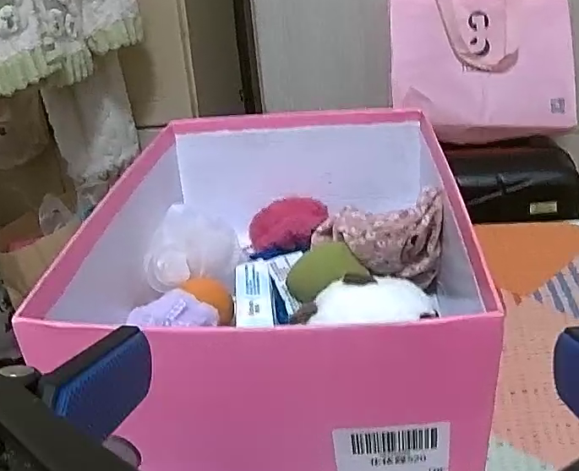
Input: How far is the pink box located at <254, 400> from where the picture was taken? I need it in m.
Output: 0.250
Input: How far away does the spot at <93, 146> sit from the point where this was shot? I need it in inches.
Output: 49.4
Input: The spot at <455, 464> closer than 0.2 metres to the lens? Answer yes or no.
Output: no
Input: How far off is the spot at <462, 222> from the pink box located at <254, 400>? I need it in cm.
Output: 14.1
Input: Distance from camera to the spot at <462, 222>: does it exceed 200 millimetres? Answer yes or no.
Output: yes
